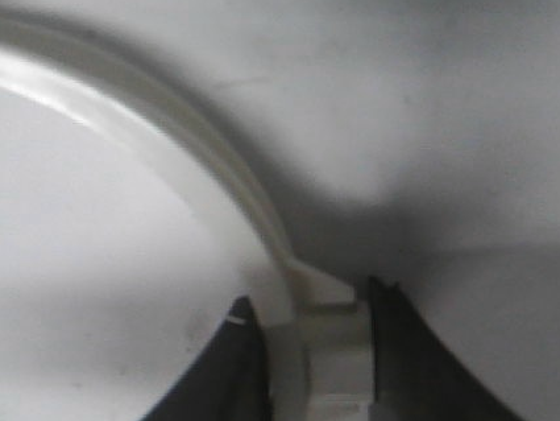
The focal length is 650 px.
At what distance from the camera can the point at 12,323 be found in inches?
5.34

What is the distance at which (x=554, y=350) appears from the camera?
12.9 centimetres

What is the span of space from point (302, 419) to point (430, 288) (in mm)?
37

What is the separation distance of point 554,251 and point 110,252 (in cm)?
8.5

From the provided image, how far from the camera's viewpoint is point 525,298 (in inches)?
4.96

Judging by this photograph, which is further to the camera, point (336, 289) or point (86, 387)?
point (86, 387)

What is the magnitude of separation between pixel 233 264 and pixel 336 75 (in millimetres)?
38

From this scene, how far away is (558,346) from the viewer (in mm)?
129

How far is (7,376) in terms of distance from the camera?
14.0 cm

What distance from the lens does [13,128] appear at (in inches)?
4.68

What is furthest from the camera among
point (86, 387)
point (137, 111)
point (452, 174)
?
point (86, 387)

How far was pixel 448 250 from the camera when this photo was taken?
0.123 metres

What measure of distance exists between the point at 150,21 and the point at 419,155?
5.3 centimetres

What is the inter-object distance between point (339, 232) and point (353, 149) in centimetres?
1.7

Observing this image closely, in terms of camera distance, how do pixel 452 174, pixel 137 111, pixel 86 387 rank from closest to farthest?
pixel 137 111 < pixel 452 174 < pixel 86 387

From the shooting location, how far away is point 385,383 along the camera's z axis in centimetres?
10.2

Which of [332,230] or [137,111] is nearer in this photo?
[137,111]

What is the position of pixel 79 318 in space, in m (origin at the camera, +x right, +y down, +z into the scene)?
(-0.040, 0.021, 0.134)

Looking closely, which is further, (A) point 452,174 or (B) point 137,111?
(A) point 452,174

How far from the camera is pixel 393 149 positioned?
0.117 metres

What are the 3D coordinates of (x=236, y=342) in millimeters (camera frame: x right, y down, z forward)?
(-6, 19, 96)

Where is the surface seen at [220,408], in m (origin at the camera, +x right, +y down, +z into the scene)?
(-0.007, 0.024, 0.080)

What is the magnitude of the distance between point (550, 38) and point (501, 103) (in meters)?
0.013
